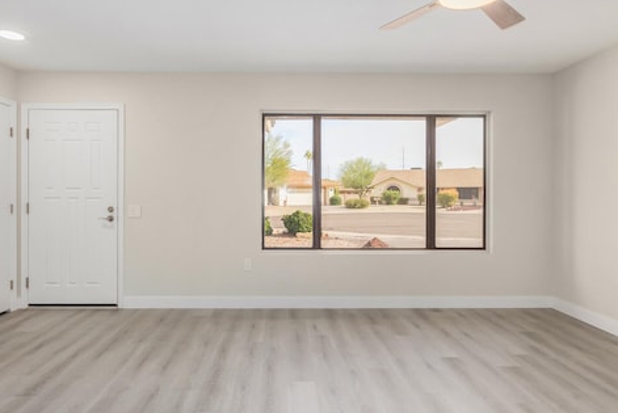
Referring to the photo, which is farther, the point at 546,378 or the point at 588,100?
the point at 588,100

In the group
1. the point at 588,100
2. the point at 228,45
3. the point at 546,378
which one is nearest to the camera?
the point at 546,378

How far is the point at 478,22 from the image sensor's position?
2.99 metres

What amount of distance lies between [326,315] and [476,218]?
205 centimetres

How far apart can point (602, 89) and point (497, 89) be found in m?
0.92

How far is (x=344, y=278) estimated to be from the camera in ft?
14.0

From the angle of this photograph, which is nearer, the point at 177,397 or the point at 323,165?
the point at 177,397

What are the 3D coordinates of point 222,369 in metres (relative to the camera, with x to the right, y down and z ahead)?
(-0.62, 1.15, 2.74)

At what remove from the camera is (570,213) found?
4182 mm

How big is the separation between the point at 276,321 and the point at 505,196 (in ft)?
9.32

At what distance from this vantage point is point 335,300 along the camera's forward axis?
14.0ft

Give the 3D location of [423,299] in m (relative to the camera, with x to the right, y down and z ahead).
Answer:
(1.23, 1.01, 4.33)

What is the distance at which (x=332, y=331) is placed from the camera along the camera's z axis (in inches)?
140

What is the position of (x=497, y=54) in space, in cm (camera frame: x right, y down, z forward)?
(178, -145, 371)

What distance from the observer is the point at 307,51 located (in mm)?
3521

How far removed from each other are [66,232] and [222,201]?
171 cm

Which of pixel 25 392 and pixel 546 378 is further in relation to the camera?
pixel 546 378

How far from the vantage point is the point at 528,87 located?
435 cm

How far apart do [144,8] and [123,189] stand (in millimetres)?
2065

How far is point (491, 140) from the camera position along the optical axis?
439 centimetres

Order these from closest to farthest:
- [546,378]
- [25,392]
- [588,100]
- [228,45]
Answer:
[25,392], [546,378], [228,45], [588,100]

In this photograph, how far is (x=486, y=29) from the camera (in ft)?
10.2

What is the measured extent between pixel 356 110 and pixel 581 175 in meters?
2.34
